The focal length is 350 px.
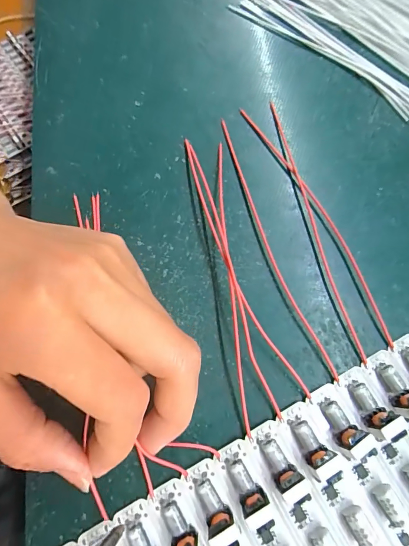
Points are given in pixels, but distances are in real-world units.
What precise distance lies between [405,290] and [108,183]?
0.506 ft

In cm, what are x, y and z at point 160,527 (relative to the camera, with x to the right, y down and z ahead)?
(-1.7, 10.0, 13.8)

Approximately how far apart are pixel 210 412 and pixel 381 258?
0.108 metres

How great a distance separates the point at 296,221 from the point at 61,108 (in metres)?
0.140

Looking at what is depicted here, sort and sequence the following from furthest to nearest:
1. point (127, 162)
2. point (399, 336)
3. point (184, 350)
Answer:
1. point (127, 162)
2. point (399, 336)
3. point (184, 350)

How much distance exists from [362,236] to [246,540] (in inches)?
5.54

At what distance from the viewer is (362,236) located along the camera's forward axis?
17.3 centimetres

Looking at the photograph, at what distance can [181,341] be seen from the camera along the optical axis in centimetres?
12.2

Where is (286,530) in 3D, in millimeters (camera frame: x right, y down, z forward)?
(32, 100, 137)

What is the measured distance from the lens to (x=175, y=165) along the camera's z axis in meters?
0.182

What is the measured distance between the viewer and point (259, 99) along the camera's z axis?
0.634 ft

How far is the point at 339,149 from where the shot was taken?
18.6 centimetres

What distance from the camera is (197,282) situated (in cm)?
16.6

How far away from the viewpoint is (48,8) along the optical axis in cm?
21.2

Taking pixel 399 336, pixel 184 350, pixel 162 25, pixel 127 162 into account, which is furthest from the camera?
pixel 162 25

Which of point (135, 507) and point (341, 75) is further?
point (341, 75)

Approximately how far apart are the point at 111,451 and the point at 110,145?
0.475ft

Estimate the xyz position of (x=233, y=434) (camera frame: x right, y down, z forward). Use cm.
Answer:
(1.2, 6.8, 14.8)

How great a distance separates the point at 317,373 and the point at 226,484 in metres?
0.060

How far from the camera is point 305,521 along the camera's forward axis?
0.450 ft

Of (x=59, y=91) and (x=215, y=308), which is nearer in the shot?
(x=215, y=308)

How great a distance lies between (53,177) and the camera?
7.10 inches

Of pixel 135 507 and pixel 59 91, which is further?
pixel 59 91
